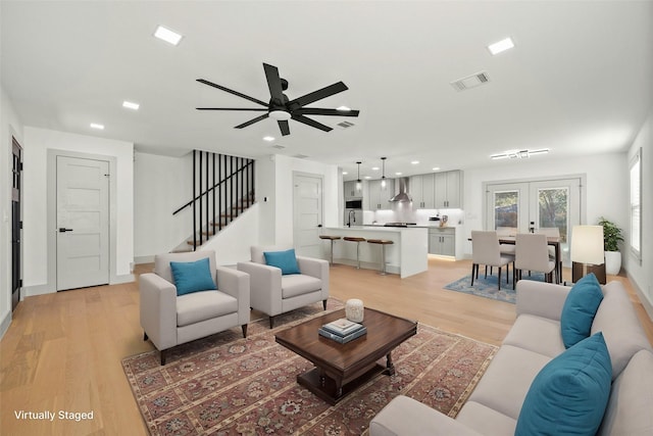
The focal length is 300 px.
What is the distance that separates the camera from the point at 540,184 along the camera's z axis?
7.23m

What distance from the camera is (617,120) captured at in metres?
4.17

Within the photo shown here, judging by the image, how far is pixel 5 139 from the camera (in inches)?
132

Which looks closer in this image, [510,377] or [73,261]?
[510,377]

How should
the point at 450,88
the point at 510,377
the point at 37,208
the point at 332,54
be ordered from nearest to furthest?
the point at 510,377 → the point at 332,54 → the point at 450,88 → the point at 37,208

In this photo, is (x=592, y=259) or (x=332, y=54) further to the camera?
(x=592, y=259)

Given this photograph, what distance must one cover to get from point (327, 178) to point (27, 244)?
19.2 ft

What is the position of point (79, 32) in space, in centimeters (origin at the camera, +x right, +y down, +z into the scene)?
(-186, -140, 222)

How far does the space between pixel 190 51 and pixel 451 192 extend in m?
7.92

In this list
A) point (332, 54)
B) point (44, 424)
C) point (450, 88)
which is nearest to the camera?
point (44, 424)

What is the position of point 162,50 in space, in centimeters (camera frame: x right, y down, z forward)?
(-136, -139, 246)

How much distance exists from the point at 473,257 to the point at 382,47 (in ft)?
13.9

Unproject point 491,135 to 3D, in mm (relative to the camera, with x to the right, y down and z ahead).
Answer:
(2748, -1378, 4922)

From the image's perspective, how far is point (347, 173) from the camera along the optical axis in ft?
30.5

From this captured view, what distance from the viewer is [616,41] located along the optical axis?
2297 millimetres

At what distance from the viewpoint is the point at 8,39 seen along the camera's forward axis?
231cm

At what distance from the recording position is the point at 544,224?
7.23 metres

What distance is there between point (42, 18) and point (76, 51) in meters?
0.41

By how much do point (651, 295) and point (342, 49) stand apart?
4.70 metres

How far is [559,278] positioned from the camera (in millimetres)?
5059

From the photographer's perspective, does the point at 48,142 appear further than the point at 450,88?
Yes

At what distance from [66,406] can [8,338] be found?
1808 mm

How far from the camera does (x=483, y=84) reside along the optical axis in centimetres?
304
